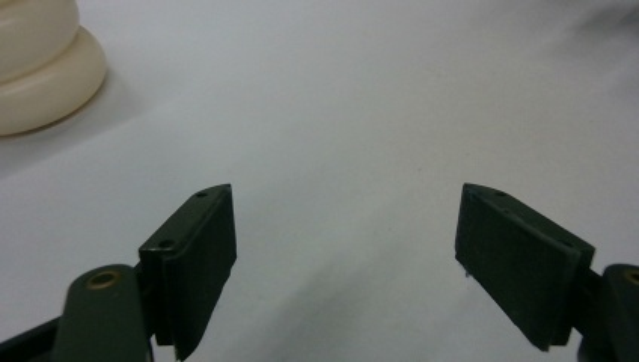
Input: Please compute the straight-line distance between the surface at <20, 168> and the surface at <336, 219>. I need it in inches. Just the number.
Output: 7.1
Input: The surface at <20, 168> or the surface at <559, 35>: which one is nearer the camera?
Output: surface at <20, 168>
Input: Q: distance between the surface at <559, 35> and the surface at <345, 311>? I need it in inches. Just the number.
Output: 11.7
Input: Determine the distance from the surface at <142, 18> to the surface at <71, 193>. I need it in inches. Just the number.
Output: 7.7
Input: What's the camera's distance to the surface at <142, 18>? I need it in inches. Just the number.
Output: 11.5
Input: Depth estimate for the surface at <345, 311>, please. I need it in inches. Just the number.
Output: 5.3
